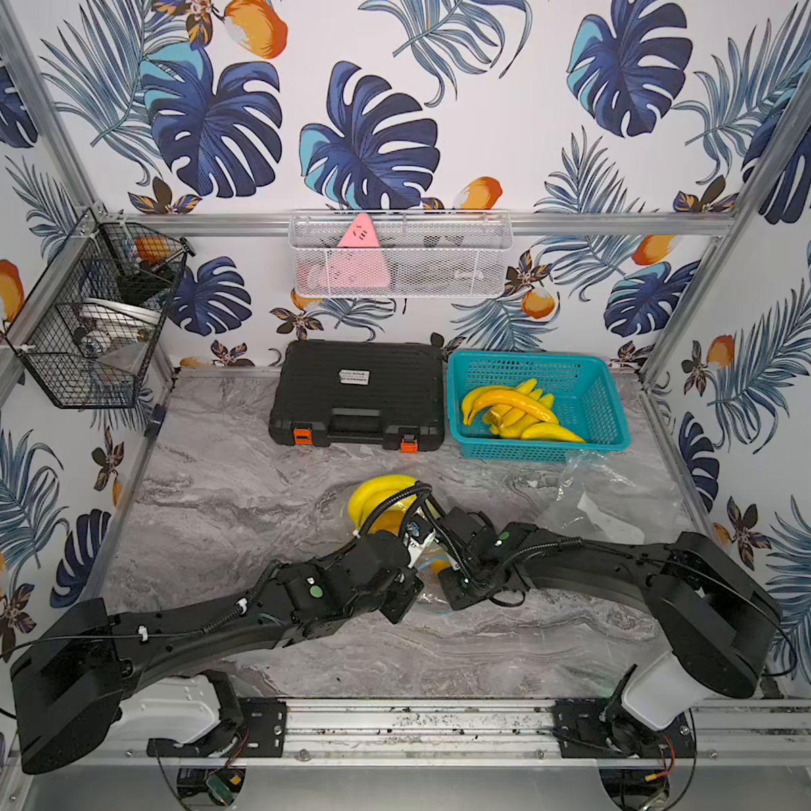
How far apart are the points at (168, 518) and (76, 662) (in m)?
0.540
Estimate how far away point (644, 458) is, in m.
1.082
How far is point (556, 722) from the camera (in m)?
0.761
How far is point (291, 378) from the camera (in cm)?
112.7
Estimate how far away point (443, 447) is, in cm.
109.4
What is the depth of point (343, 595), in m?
0.605
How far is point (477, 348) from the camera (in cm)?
123.2
